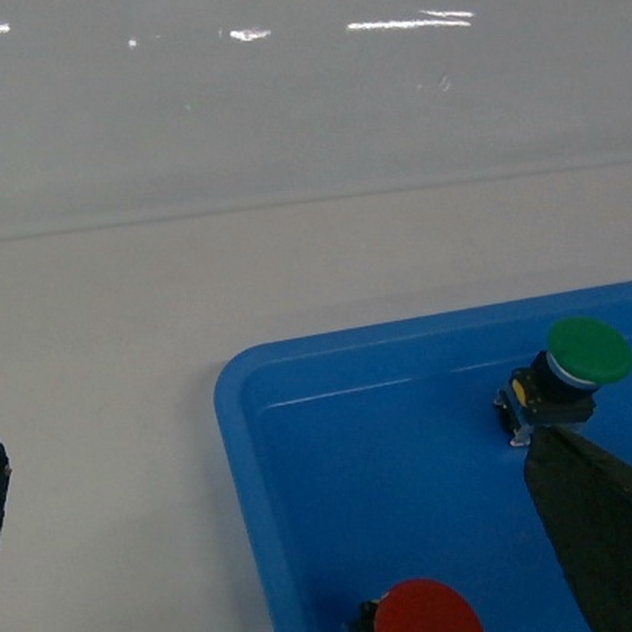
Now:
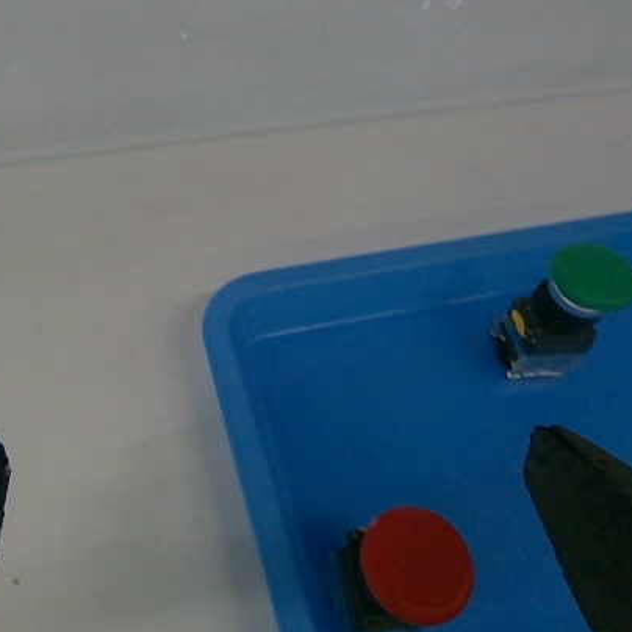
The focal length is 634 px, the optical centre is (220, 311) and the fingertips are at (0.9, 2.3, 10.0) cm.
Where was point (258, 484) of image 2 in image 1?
[272, 554]
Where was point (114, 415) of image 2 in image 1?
[127, 483]
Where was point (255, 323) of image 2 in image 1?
[265, 392]
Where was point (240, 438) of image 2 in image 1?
[252, 508]
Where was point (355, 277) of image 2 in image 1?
[362, 347]
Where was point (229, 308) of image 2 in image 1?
[240, 378]
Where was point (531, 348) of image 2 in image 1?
[532, 417]
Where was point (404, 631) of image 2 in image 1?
out of view
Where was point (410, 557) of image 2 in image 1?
[423, 630]
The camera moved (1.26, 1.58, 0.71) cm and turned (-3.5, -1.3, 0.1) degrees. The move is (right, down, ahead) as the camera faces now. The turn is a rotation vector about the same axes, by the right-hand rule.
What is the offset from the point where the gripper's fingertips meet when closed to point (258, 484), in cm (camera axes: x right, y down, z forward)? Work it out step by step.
In image 1: (272, 554)
Lens distortion: small
Without the rotation = (272, 554) rotated by (3.5, 1.3, -0.1) degrees = (286, 511)
Parallax in x = 286 − 258 = 28 px
Pixels from centre = 286 − 220 = 66 px
Depth = (focal length × move right − pixels from centre × move ahead) / parallax = (634 × 1.26 − 66 × 0.71) / 28 = (798.84 − 46.86) / 28 = 751.98 / 28 = 26.9 cm
Right of the camera = (x − centre x) × depth / focal length = (258 − 220) × 26.9 / 634 = 1.6 cm
Down from the camera = (y − centre y) × depth / focal length = (484 − 311) × 26.9 / 634 = 7.3 cm
Offset = (right, down, depth) − fingertips = (1.6, 7.3, 26.9) − (0.9, 2.3, 10.0) = (0.7, 5.0, 16.9) cm
Between the fingers? no
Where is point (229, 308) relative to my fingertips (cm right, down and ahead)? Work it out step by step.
In image 1: (240, 378)
Lens distortion: small
Without the rotation = (240, 378) rotated by (3.5, 1.3, -0.1) degrees = (254, 339)
Parallax in y = 339 − 308 = 31 px
Pixels from centre = 339 − 311 = 28 px
Depth = (focal length × move down − pixels from centre × move ahead) / parallax = (634 × 1.58 − 28 × 0.71) / 31 = (1001.72 − 19.88) / 31 = 981.84 / 31 = 31.7 cm
Right of the camera = (x − centre x) × depth / focal length = (229 − 220) × 31.7 / 634 = 0.5 cm
Down from the camera = (y − centre y) × depth / focal length = (308 − 311) × 31.7 / 634 = -0.1 cm
Offset = (right, down, depth) − fingertips = (0.5, -0.1, 31.7) − (0.9, 2.3, 10.0) = (-0.4, -2.4, 21.7) cm
Between the fingers? no
